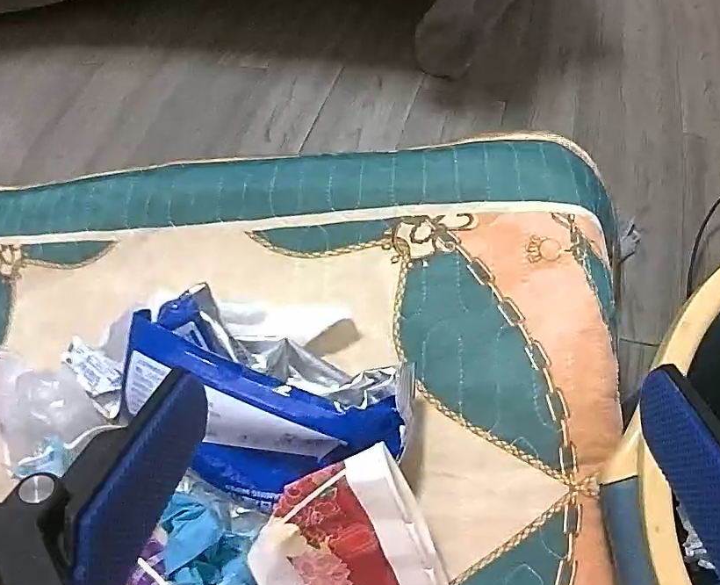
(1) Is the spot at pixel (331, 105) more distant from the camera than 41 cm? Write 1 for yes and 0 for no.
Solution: 1
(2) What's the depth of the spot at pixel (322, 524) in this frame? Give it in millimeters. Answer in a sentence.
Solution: Relative to the camera, the spot at pixel (322, 524) sits at a depth of 213 mm.
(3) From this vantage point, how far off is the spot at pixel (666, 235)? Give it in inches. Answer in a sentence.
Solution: The range from the camera to the spot at pixel (666, 235) is 20.9 in.
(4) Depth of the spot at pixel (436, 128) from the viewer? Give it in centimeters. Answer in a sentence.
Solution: The range from the camera to the spot at pixel (436, 128) is 64.6 cm.
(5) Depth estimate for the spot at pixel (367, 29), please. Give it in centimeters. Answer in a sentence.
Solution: In this image, the depth of the spot at pixel (367, 29) is roughly 75.1 cm.
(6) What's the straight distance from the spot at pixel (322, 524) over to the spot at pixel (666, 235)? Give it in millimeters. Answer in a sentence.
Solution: The distance of the spot at pixel (322, 524) from the spot at pixel (666, 235) is about 503 mm.
